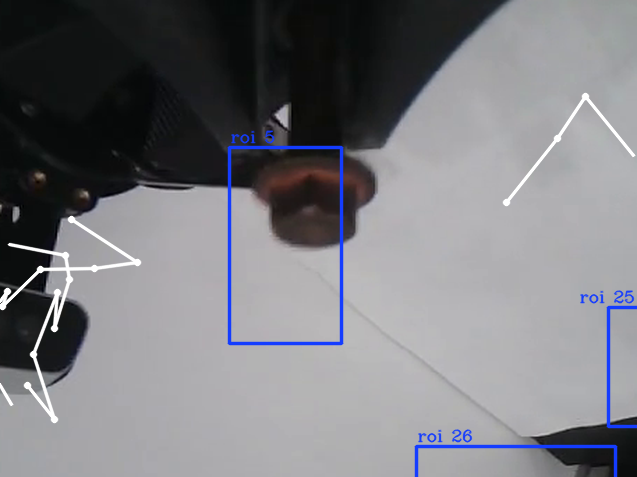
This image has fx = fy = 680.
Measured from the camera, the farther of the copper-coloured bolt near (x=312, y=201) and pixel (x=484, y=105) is pixel (x=484, y=105).
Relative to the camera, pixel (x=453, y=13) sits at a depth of 7.8 cm.
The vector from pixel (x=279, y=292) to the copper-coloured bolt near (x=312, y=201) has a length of 64.7 cm.
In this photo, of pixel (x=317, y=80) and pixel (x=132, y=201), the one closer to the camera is pixel (x=317, y=80).
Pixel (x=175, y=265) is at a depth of 70.7 cm.
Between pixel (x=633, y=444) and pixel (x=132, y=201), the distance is 59.7 cm.
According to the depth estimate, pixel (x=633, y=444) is 73.3 cm from the camera.
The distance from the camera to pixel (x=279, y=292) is 75.4 cm.
